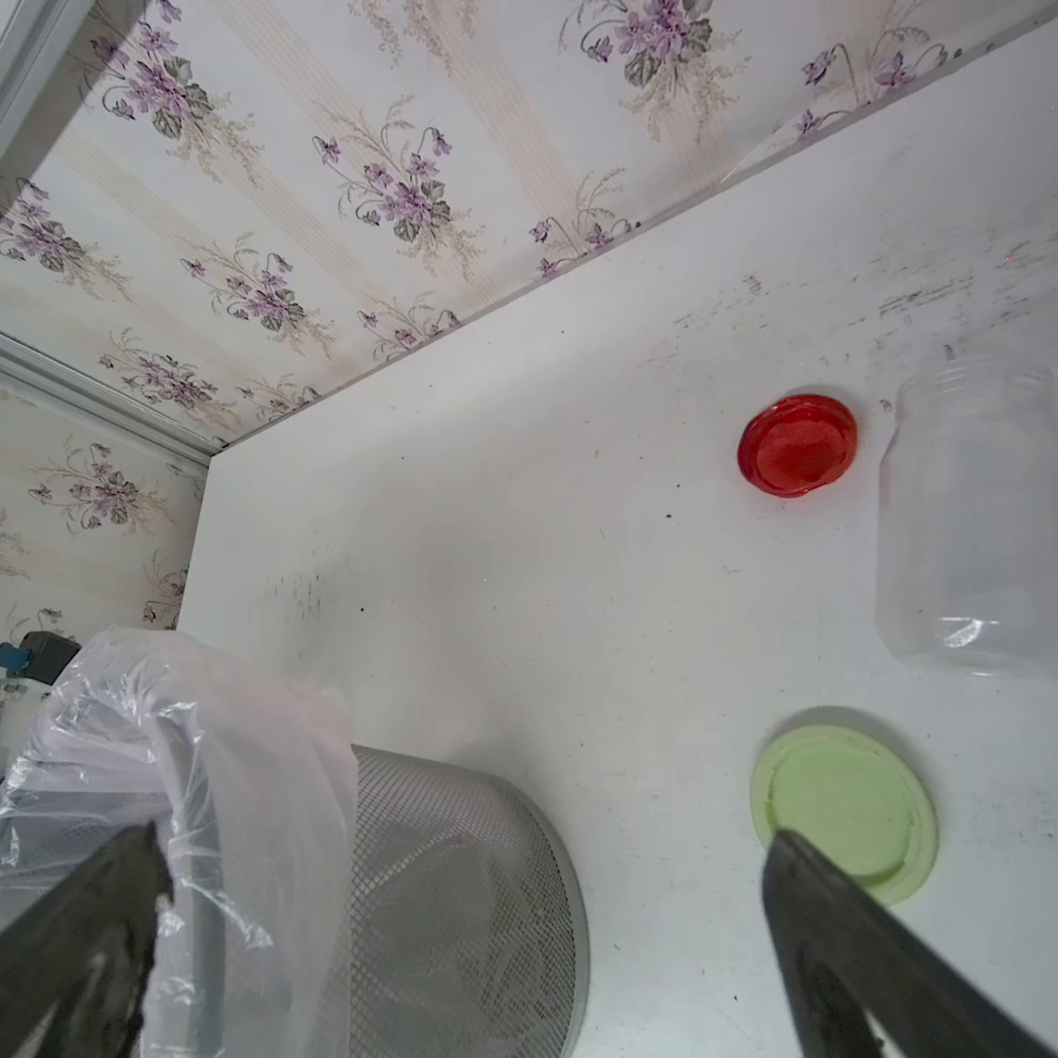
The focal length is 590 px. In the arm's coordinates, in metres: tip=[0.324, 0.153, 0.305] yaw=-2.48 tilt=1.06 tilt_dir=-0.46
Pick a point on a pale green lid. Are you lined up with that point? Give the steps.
Pale green lid: pixel (835, 787)
Spot straight below the gripper: (815, 841)
Gap right in the image ≈ 0.014 m
Gap up in the image ≈ 0.023 m
Image right, in the arm's axes = (cos(yaw), sin(yaw)) = (cos(-2.48), sin(-2.48)) = (-0.789, -0.614)
Image up, in the arm's axes = (-sin(yaw), cos(yaw)) = (0.614, -0.789)
Move = gap right × image right + gap up × image up = 0.014 × (-0.789, -0.614) + 0.023 × (0.614, -0.789) = (0.003, -0.027) m
New position = tip + move = (0.324, 0.153) + (0.003, -0.027) = (0.327, 0.126) m
Length of the move = √(0.003² + (-0.027)²) = 0.027 m
Lined up (within 0.02 m)? 0.027 ≥ 0.02, so no
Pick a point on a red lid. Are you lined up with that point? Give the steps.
Red lid: pixel (800, 438)
Spot straight below the gripper: (815, 841)
Gap right in the image ≈ 0.040 m (measured in the arm's xy plane; from this camera angle, the point appears left of the landing spot)
Gap up in the image ≈ 0.212 m
Image right, in the arm's axes = (cos(yaw), sin(yaw)) = (cos(-2.48), sin(-2.48)) = (-0.789, -0.614)
Image up, in the arm's axes = (-sin(yaw), cos(yaw)) = (0.614, -0.789)
Move = gap right × image right + gap up × image up = 0.040 × (-0.789, -0.614) + 0.212 × (0.614, -0.789) = (0.099, -0.192) m
New position = tip + move = (0.324, 0.153) + (0.099, -0.192) = (0.423, -0.039) m
Length of the move = √(0.099² + (-0.192)²) = 0.216 m
Lined up (within 0.02 m)? 0.216 ≥ 0.02, so no
